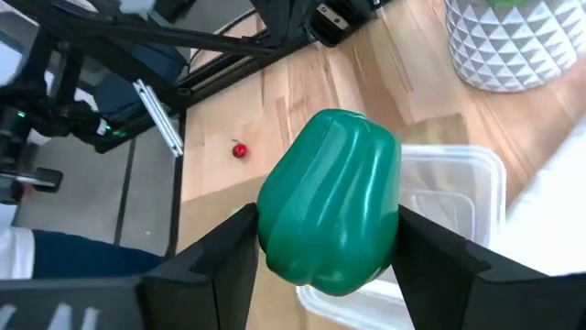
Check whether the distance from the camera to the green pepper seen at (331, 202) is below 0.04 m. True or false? False
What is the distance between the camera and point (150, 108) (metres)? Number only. 0.555
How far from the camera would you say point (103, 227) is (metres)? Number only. 2.131
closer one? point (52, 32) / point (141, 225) point (52, 32)
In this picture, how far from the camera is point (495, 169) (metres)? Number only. 0.242
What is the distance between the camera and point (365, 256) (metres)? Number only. 0.087
